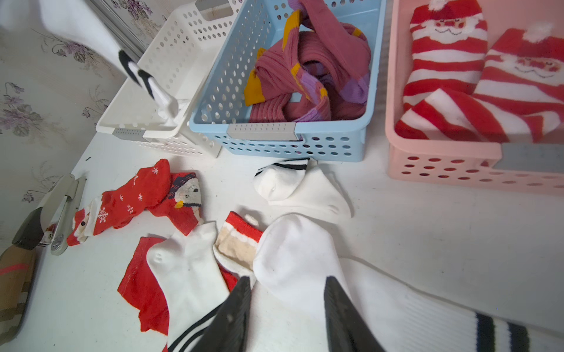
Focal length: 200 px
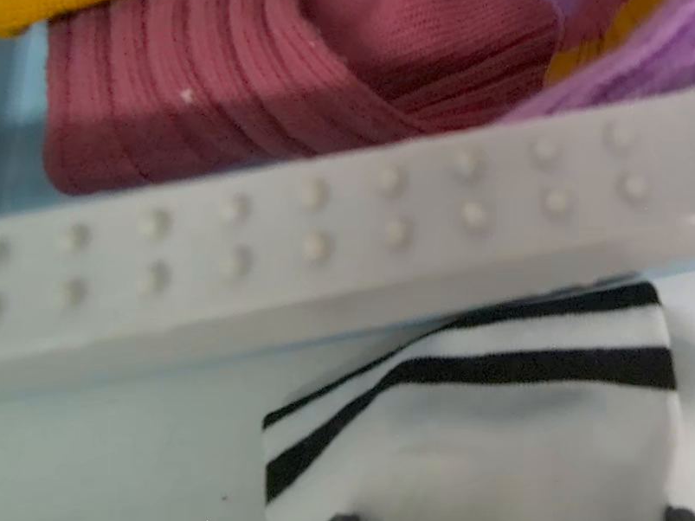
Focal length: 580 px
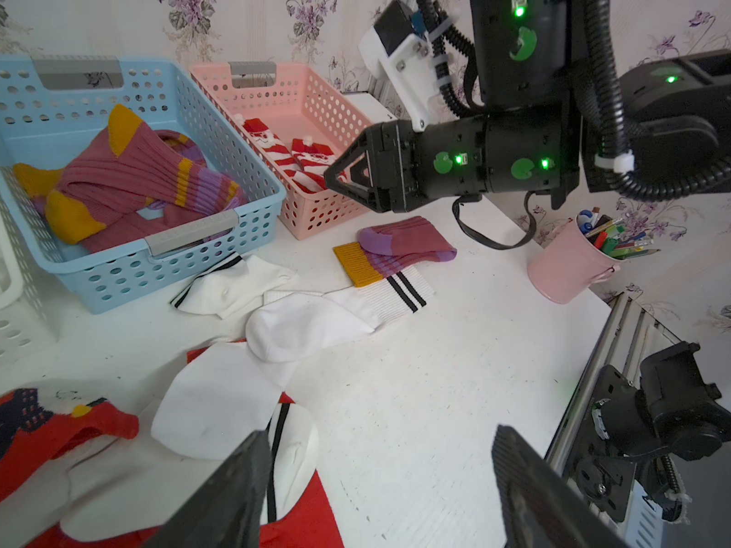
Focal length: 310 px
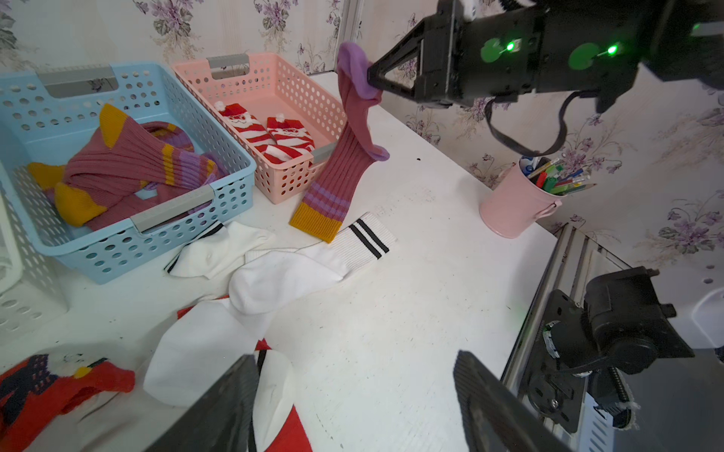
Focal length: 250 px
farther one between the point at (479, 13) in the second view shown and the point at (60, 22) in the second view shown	point at (60, 22) in the second view shown
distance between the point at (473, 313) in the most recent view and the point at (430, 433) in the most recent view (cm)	17
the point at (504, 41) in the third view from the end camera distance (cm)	13
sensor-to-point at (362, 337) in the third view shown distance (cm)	36
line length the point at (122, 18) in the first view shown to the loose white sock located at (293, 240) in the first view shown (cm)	75
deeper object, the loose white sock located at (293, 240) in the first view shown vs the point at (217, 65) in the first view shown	point at (217, 65) in the first view shown
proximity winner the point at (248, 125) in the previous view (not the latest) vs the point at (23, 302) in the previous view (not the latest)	point at (23, 302) in the previous view (not the latest)
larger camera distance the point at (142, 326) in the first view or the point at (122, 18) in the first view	point at (122, 18) in the first view
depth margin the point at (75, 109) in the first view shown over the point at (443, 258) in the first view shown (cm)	35
